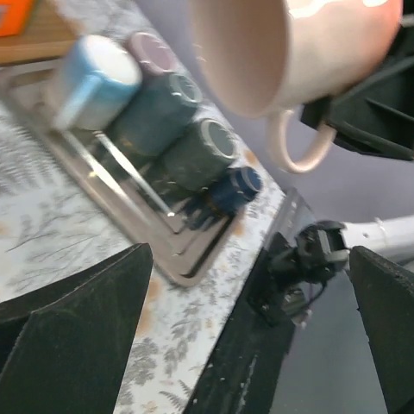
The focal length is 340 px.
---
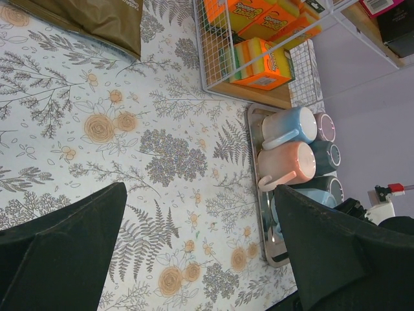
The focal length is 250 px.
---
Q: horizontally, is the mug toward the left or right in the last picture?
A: right
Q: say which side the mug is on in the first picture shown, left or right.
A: left
